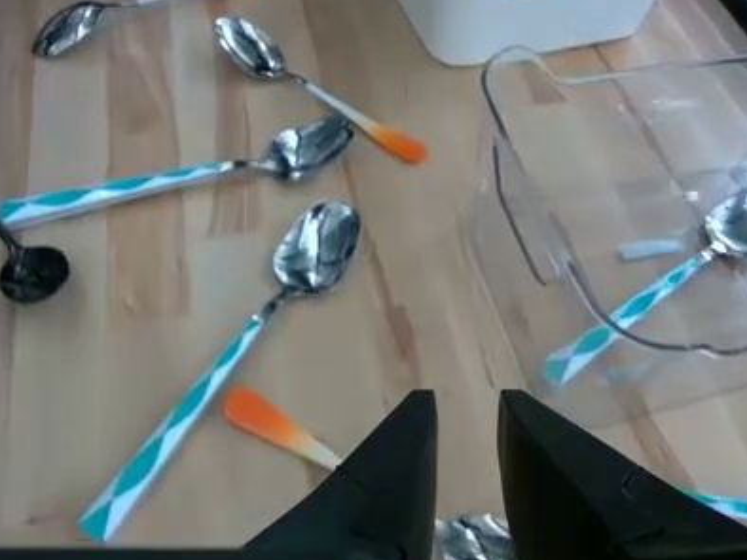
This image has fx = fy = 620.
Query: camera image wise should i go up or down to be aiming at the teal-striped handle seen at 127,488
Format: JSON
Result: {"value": "down"}
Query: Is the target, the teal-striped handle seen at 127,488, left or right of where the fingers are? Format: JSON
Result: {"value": "left"}
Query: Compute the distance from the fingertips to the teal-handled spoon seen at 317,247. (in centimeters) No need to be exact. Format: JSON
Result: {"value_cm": 23}
